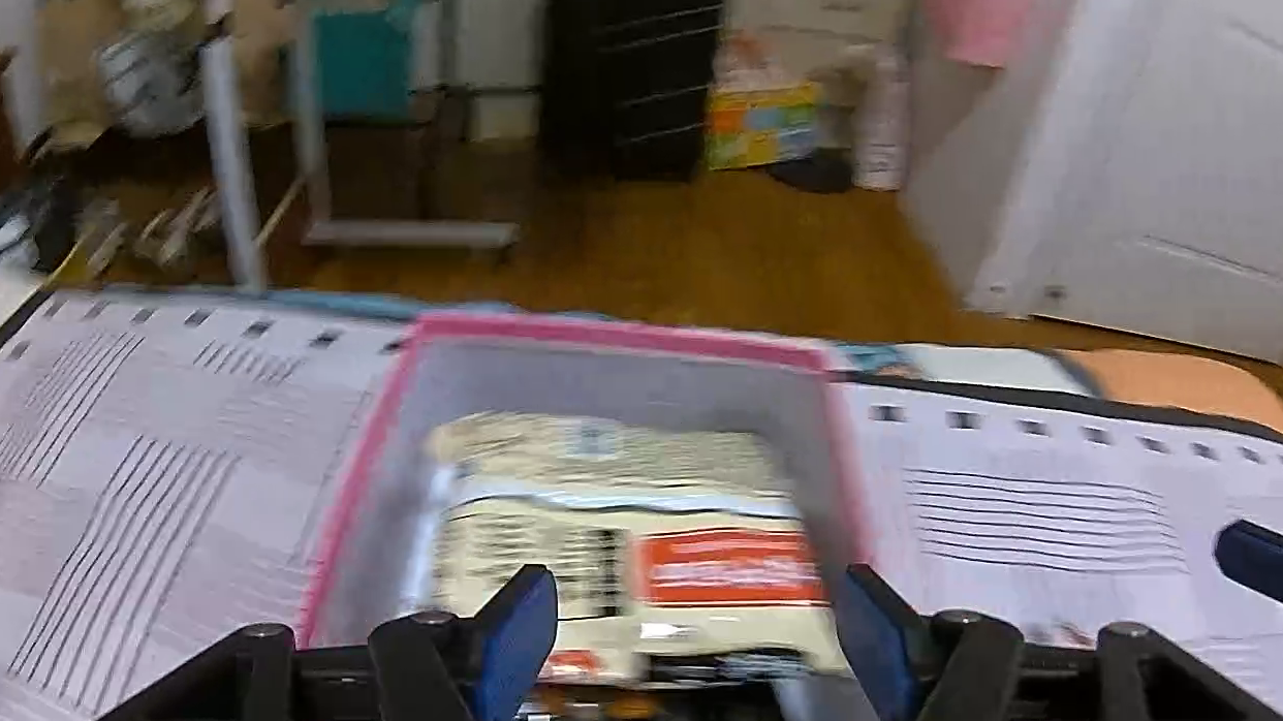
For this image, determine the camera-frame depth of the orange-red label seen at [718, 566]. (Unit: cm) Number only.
28.0
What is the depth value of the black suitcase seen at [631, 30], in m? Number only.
1.300
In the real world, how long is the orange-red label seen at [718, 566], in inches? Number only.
2.7
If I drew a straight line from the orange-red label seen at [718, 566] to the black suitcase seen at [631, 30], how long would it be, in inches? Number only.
49.9
